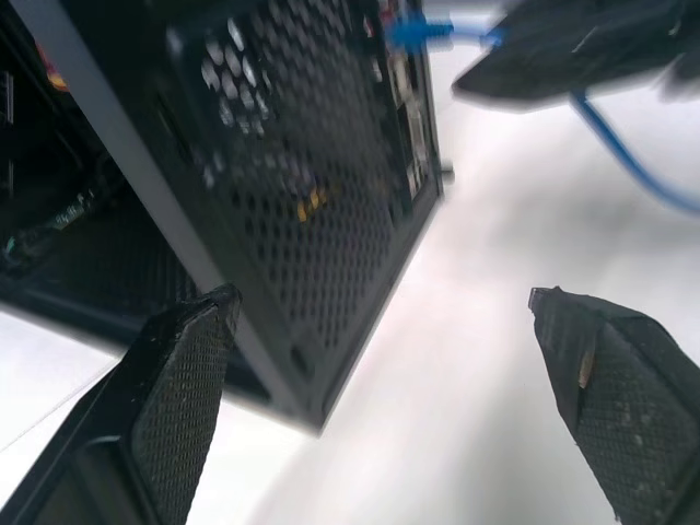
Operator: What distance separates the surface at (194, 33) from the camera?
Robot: 11.8 cm
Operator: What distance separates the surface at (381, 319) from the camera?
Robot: 23.6 cm
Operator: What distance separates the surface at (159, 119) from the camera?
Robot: 11.4 cm
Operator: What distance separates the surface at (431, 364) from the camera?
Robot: 20.5 cm
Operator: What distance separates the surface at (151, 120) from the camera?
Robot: 11.2 cm
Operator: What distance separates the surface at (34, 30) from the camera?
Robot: 9.8 cm
